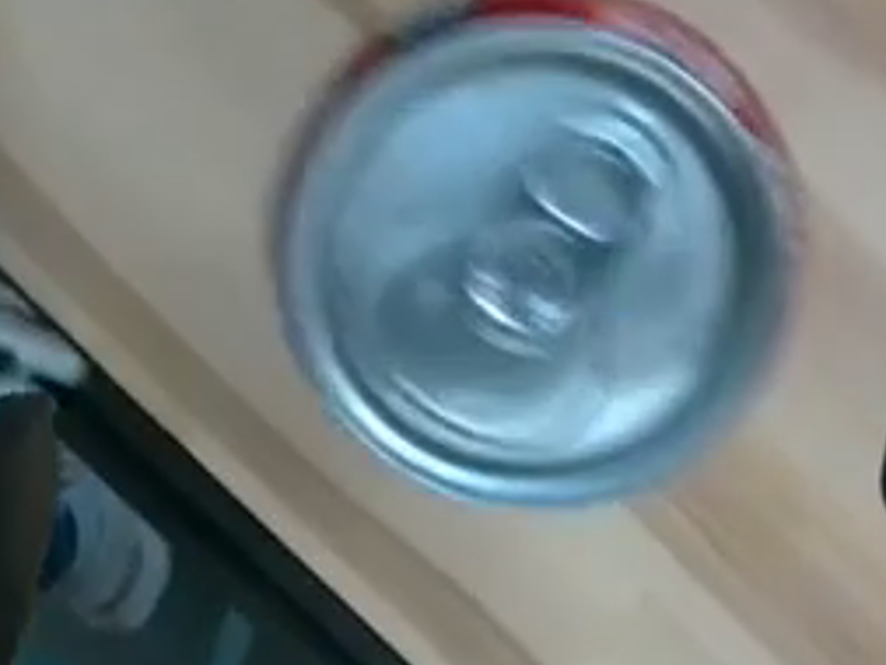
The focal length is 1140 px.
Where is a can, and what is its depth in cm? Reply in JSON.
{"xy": [537, 197], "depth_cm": 13.1}
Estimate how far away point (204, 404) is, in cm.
28.5
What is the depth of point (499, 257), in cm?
13.3
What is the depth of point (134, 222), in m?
0.28
